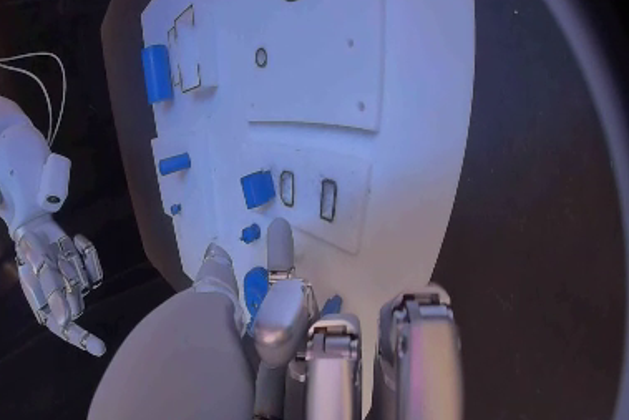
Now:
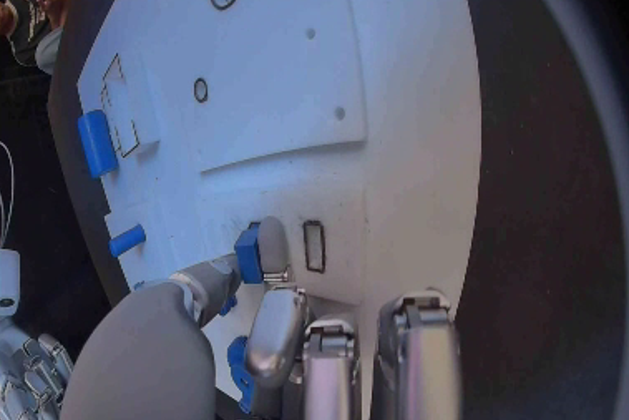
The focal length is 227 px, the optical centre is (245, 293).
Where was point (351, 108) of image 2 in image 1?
[370, 105]
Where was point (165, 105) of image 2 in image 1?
[227, 59]
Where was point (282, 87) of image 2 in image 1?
[324, 75]
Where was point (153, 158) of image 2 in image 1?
[209, 99]
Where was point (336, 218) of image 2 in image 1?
[346, 181]
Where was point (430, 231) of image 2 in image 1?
[416, 211]
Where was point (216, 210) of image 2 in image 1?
[257, 154]
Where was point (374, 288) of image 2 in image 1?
[368, 244]
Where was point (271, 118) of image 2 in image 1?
[311, 96]
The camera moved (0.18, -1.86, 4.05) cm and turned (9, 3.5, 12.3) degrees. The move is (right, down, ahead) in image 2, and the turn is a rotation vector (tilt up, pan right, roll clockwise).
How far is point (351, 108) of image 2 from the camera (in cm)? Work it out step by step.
Match in image 1: (370, 105)
Lens distortion: too large to triangulate
Depth by eye ≈ 7.9 cm
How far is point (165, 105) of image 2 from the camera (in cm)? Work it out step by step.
Match in image 1: (227, 59)
Lens distortion: too large to triangulate
Depth by eye ≈ 14.2 cm
